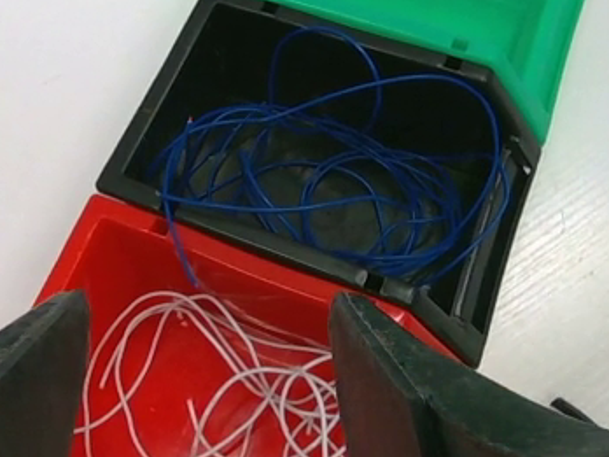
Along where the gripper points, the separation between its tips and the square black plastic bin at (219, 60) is 0.202 metres.
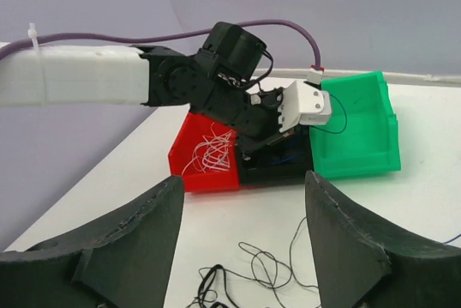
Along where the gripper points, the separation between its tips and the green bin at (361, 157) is 0.204 metres.
